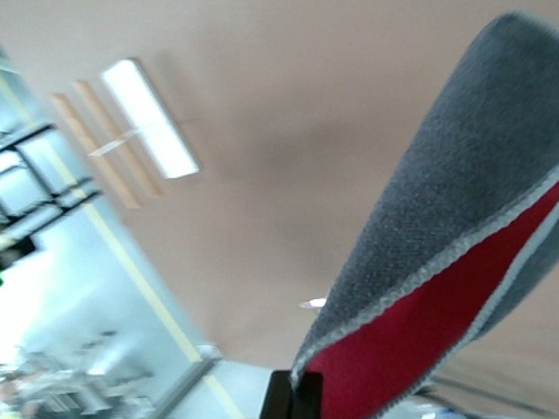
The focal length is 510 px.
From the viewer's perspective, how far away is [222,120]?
0.903 meters

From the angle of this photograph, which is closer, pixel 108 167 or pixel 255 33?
pixel 255 33

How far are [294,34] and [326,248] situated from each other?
15.30 inches

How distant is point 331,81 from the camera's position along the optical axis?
70.8cm

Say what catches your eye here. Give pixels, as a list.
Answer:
- towel (488,241)

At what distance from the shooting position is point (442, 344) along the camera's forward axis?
0.172 metres

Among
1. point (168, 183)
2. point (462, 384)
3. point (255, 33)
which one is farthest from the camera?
point (168, 183)

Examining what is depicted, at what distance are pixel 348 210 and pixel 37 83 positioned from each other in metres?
0.838

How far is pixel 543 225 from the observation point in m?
0.178

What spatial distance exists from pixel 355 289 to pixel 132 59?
2.953ft

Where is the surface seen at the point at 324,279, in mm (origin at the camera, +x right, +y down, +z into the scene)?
(90, 137, 988)

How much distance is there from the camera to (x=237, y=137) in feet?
2.970

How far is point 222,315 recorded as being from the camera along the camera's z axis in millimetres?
1360

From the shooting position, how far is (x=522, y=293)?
0.186 metres

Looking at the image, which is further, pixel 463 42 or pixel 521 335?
pixel 521 335

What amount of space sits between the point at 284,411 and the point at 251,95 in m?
0.731

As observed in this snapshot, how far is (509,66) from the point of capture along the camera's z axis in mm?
174

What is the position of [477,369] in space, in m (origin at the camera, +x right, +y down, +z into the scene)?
(0.349, 0.282, 0.861)
